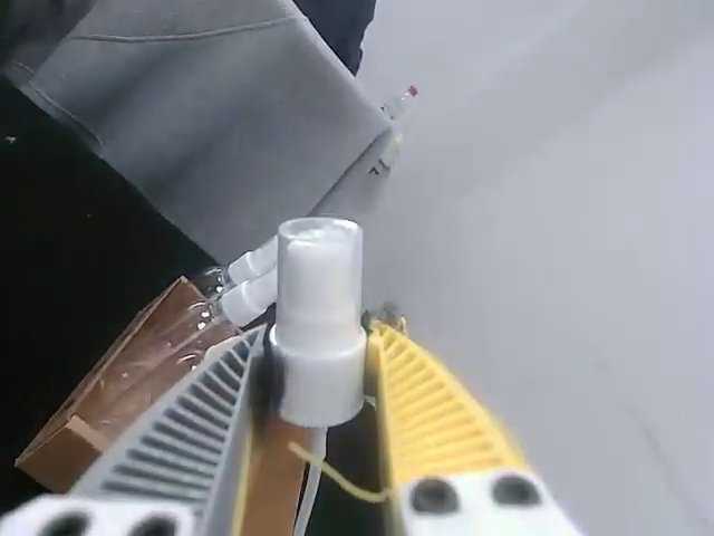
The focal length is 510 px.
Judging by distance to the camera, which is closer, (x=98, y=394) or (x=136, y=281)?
(x=98, y=394)

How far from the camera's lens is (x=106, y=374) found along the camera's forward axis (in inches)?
13.20

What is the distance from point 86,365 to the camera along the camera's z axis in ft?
1.197

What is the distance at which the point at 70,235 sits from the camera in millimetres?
436

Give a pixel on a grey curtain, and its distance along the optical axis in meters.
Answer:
[190, 111], 0.660 meters

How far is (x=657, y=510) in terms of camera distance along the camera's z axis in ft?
2.376

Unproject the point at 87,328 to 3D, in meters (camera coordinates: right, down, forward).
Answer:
(-0.195, 0.051, 0.386)

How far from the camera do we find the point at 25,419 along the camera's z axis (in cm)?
30.4

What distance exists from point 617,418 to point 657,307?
0.616ft

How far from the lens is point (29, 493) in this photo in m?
0.282

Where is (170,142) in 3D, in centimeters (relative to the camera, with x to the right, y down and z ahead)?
(-23.0, -15.7, 67.0)

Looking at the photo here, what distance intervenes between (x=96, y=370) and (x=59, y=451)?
0.086m

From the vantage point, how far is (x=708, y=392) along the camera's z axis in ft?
2.421

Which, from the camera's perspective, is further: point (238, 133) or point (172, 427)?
point (238, 133)

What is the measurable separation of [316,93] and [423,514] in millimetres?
692

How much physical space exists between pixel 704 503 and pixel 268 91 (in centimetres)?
82.6

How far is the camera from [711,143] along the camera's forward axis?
857mm

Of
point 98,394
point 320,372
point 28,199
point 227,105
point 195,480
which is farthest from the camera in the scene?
point 227,105
